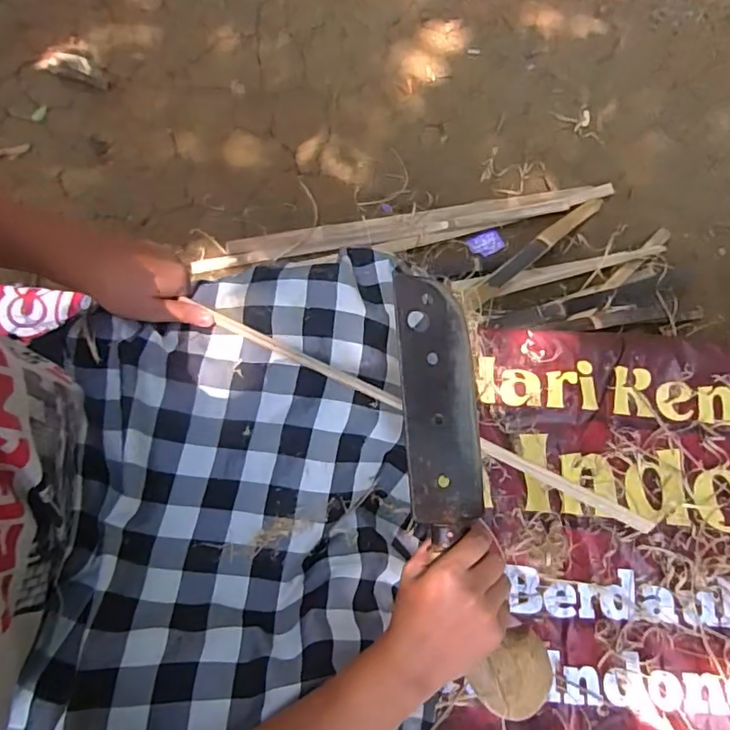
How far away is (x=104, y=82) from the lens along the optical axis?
1533mm

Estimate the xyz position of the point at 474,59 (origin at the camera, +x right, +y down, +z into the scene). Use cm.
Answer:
(29.3, -80.5, 153.7)

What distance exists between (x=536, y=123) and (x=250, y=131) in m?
0.736

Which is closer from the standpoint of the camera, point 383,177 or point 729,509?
point 729,509

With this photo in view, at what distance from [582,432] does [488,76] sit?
3.853 feet

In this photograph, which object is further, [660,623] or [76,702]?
[660,623]

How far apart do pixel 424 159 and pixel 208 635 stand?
4.124 feet

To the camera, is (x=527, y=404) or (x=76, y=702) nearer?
(x=76, y=702)

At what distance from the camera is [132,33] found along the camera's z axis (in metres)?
1.615

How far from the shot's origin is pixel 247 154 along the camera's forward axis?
4.773ft

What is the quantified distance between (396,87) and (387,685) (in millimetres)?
1483

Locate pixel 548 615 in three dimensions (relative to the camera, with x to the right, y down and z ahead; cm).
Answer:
(21.8, 29.9, 60.5)

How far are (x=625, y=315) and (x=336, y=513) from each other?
2.931 feet

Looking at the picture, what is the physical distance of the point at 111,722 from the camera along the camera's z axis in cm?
37.9

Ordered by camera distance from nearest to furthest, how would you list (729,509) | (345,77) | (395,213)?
1. (729,509)
2. (395,213)
3. (345,77)

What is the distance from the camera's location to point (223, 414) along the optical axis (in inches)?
20.00

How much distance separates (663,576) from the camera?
2.011 ft

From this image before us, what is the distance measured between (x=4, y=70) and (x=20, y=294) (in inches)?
45.39

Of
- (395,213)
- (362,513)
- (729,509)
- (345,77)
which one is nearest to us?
(362,513)

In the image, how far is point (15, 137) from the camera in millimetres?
1435

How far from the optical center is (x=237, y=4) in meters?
1.646

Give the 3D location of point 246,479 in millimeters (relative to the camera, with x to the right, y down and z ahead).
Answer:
(-113, 111, 505)

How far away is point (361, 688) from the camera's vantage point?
35.7cm
